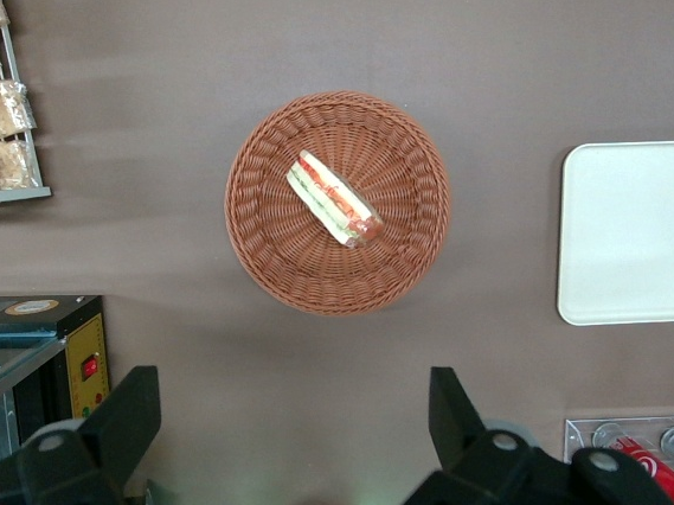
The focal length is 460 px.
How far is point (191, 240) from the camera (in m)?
0.63
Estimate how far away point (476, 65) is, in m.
0.60
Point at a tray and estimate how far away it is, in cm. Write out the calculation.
Pixel: (633, 259)
Opposite edges: (633, 144), (633, 321)
Size in pixels = 321 - 144 = 177 px
Real size ≈ 25.2 cm
Distance = focal length × real size / size in pixels = 460 × 25.2 / 177 = 65.5 cm
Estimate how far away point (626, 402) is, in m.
0.68
